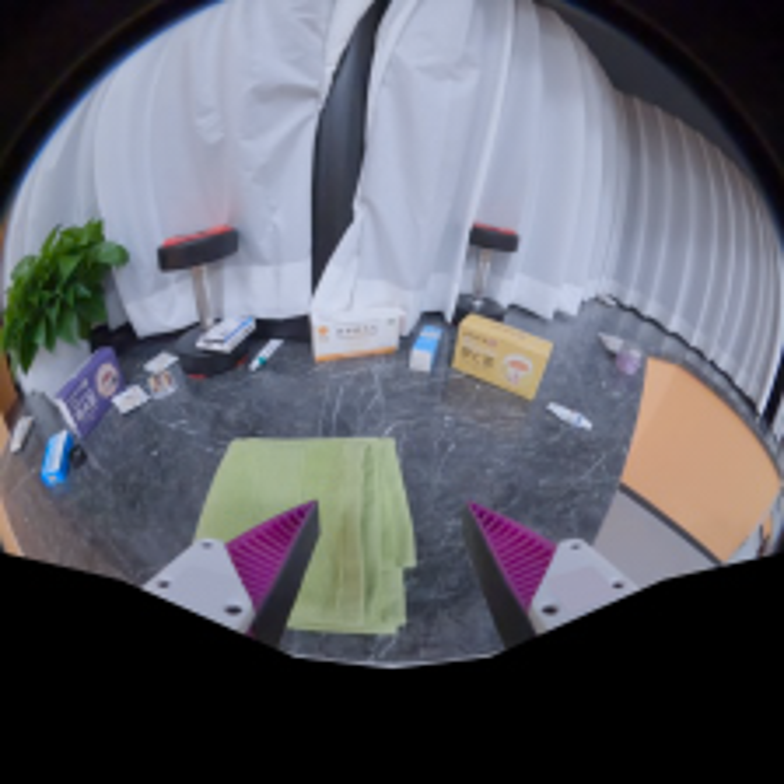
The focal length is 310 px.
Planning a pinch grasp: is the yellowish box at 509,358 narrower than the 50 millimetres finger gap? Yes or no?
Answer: No
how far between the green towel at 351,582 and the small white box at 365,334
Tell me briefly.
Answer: Somewhere around 448 millimetres.
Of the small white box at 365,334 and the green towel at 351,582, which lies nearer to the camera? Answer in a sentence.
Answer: I'd say the green towel.
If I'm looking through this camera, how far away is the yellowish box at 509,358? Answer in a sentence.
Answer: The depth is 515 millimetres.
